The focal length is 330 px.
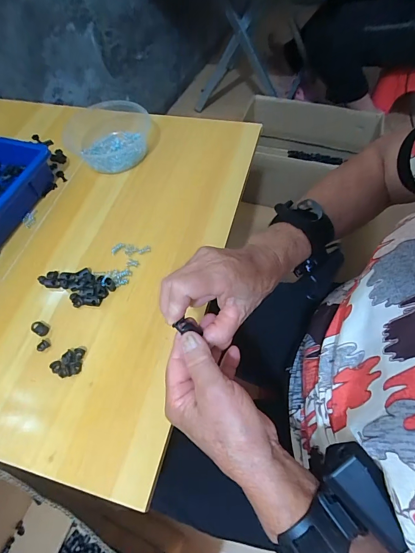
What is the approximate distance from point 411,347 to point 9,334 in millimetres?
448

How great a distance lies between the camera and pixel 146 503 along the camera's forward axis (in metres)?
0.33

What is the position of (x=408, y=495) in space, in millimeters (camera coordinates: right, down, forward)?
(114, 124, 188)

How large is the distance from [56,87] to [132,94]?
335mm

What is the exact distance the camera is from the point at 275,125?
117.1 centimetres

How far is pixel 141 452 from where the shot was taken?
351 millimetres

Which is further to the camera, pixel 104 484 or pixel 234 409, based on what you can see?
pixel 104 484

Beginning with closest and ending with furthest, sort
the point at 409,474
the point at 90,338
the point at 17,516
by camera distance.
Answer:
the point at 409,474 < the point at 90,338 < the point at 17,516

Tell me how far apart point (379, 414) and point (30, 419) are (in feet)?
1.16

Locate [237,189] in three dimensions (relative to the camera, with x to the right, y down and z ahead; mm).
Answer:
(50, -147, 554)

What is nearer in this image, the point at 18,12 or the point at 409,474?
the point at 409,474

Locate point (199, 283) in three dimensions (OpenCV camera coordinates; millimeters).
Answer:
(-7, 5, 273)

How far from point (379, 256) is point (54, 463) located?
374 millimetres

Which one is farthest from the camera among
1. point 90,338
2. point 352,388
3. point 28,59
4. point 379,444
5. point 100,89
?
point 100,89

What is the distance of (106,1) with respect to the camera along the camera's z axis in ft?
3.27

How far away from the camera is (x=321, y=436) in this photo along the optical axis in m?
0.30

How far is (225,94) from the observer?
4.949 feet

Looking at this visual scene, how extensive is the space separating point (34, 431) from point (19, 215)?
0.33 metres

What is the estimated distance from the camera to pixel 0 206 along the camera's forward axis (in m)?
0.48

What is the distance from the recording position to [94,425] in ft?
1.20

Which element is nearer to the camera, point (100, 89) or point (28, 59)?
point (28, 59)

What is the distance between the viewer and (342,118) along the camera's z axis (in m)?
1.10

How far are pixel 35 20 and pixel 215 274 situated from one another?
979 mm
